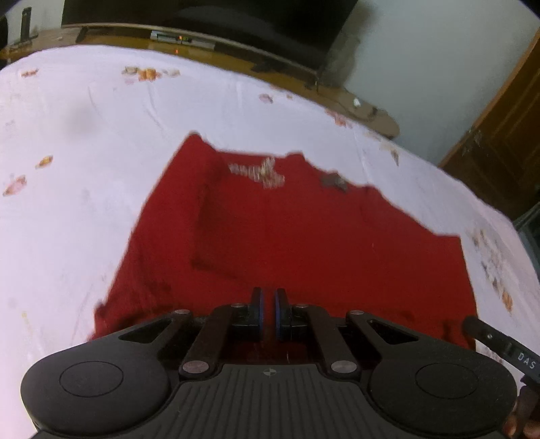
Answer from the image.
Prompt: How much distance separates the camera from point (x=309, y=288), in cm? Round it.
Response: 19

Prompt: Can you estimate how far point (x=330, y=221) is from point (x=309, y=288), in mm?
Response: 95

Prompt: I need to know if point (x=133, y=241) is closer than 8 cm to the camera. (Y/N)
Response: N.

